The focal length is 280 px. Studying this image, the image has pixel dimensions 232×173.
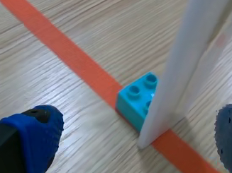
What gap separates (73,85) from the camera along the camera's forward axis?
21.2 cm

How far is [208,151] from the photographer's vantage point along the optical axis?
192mm

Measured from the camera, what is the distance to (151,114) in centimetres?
15.3

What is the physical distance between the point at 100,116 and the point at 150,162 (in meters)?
0.05

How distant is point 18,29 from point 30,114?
0.498ft

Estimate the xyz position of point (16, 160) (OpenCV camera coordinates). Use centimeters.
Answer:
(-3.5, 2.6, 9.7)

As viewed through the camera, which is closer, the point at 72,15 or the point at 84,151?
the point at 84,151

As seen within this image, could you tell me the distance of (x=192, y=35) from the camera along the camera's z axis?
106mm

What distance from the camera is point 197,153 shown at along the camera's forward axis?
19.0cm

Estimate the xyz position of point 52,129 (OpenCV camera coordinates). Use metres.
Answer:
(-0.027, 0.018, 0.115)

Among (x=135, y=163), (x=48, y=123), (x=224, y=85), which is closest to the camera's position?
(x=48, y=123)

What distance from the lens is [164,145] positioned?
0.628 feet

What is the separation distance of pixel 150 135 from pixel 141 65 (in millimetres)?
74

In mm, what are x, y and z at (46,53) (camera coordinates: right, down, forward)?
(-56, -27, 228)

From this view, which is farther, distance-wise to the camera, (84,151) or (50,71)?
(50,71)

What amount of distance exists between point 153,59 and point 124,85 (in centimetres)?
3.8

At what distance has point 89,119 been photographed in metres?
0.20

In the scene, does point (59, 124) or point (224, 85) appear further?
point (224, 85)

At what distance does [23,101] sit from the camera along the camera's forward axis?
0.657ft

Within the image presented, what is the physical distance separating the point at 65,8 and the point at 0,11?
5.7 cm

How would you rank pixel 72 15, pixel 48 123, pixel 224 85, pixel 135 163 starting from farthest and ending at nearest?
pixel 72 15 → pixel 224 85 → pixel 135 163 → pixel 48 123

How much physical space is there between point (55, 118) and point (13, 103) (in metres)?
0.09

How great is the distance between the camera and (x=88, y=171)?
0.575ft
